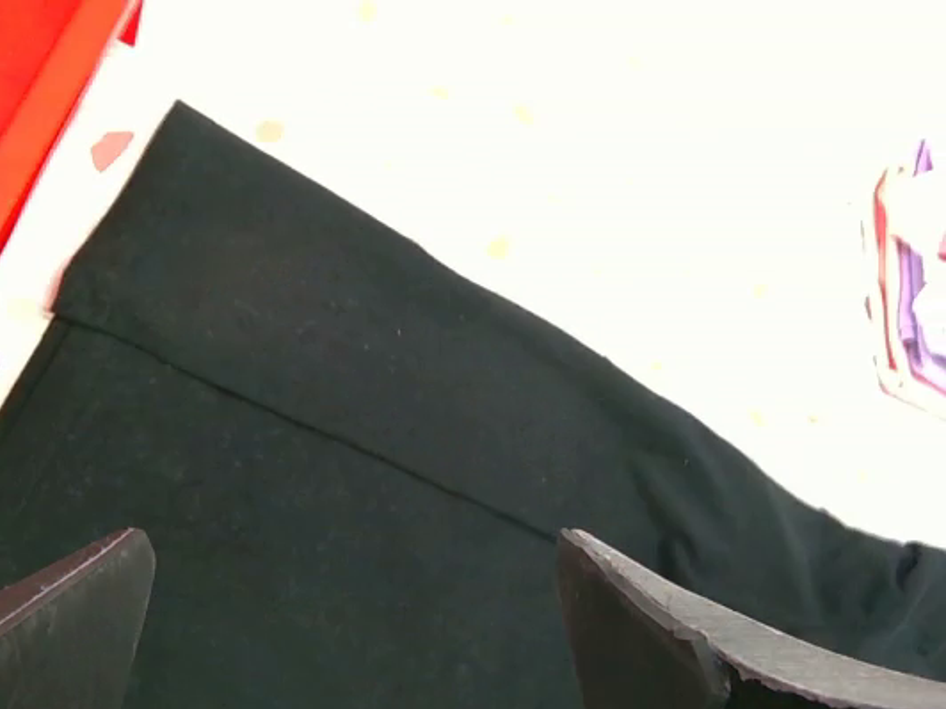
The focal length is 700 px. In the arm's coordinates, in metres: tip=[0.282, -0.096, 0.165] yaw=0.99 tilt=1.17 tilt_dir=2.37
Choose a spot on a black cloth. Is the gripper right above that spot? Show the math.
Black cloth: at (351, 445)
Going straight down, the gripper lands at: (207, 588)
Gap right in the picture ≈ 0.061 m
Gap up in the picture ≈ 0.068 m
Picture right, in the arm's axes = (cos(yaw), sin(yaw)) = (cos(0.99), sin(0.99)) = (0.549, 0.836)
Picture up, in the arm's axes = (-sin(yaw), cos(yaw)) = (-0.836, 0.549)
Move = gap right × picture right + gap up × picture up = 0.061 × (0.549, 0.836) + 0.068 × (-0.836, 0.549) = (-0.023, 0.088) m
New position = tip + move = (0.282, -0.096) + (-0.023, 0.088) = (0.259, -0.008) m
Distance to move = √((-0.023)² + 0.088²) = 0.091 m
Lined up (within 0.02 m)? 0.091 ≥ 0.02, so no
